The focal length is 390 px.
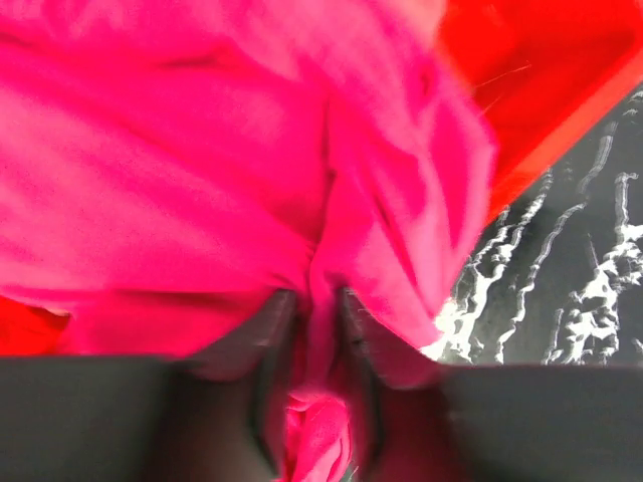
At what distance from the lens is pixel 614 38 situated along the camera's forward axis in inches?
7.73

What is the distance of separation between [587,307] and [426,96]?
24.9 cm

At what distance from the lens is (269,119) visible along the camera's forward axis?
0.15 m

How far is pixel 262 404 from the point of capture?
68 mm

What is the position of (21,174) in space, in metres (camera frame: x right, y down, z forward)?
(-0.110, -0.026, 0.141)

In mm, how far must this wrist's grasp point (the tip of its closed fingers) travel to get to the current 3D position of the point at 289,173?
48

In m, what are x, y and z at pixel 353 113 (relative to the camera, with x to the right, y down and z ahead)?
(0.011, -0.048, 0.144)

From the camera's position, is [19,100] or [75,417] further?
[19,100]

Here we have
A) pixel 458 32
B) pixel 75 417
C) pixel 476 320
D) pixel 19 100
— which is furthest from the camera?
pixel 476 320

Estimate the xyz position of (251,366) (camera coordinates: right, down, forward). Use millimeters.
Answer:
(-13, 22, 72)

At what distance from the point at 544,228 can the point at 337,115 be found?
21.3 centimetres

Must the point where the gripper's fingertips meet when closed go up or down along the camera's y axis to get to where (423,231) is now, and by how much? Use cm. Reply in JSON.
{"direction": "up", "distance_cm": 2.4}

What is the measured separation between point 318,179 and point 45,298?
11.3 centimetres

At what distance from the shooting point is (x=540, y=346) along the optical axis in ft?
1.00

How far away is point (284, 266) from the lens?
0.14 metres

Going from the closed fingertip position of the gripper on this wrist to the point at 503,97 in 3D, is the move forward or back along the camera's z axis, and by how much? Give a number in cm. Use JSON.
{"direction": "forward", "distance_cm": 8.5}

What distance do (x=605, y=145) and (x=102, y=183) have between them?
1.052 ft

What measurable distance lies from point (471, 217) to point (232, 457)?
0.433 feet

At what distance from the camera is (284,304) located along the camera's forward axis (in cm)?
11.8

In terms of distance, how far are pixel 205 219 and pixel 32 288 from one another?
7.1cm

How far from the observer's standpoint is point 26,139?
0.14 meters

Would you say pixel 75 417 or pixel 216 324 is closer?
pixel 75 417

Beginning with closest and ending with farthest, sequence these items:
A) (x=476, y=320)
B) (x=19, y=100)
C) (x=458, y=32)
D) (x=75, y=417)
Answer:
1. (x=75, y=417)
2. (x=19, y=100)
3. (x=458, y=32)
4. (x=476, y=320)

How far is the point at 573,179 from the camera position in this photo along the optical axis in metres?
0.28

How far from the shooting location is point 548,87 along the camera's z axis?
21.2 cm

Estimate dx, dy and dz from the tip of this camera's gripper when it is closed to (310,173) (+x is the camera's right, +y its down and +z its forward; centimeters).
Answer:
(-0.3, -4.7, 0.2)

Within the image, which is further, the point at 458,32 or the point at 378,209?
the point at 458,32
